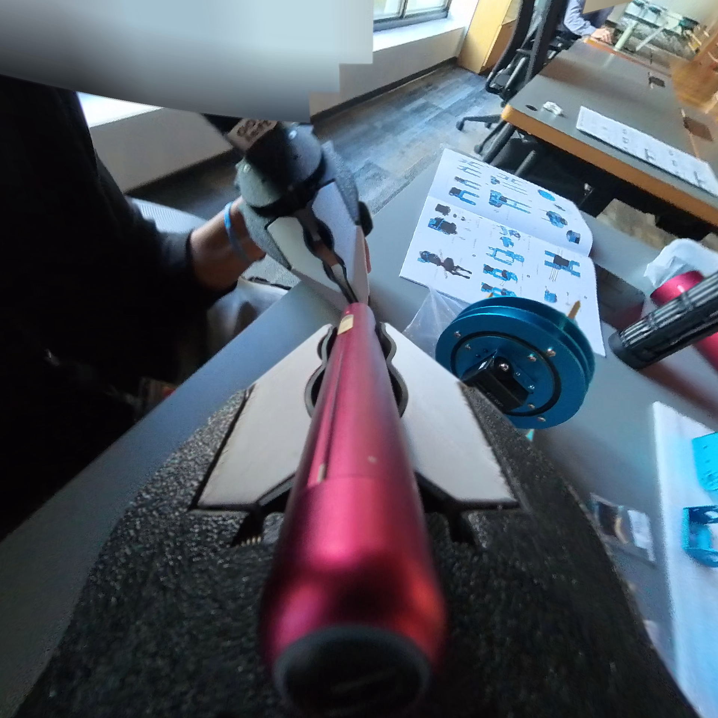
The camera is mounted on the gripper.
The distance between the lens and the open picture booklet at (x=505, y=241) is 47.1 centimetres.
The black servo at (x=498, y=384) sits 23.1 centimetres from the camera.
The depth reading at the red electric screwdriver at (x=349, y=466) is 4.4 centimetres.
